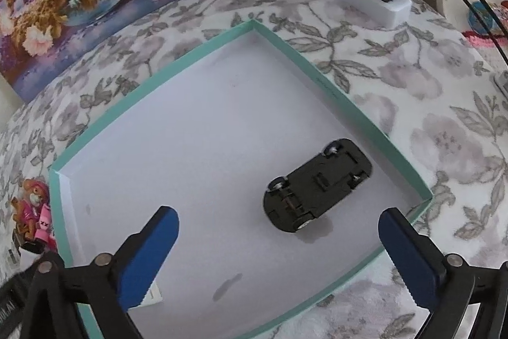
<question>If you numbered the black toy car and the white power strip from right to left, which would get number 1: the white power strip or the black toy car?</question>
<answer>The white power strip</answer>
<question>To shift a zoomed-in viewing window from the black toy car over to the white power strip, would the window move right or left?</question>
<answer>Right</answer>
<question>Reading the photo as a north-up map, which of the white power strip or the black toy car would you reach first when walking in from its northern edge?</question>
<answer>The white power strip</answer>
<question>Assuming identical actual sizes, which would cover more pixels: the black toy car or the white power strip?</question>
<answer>The black toy car</answer>
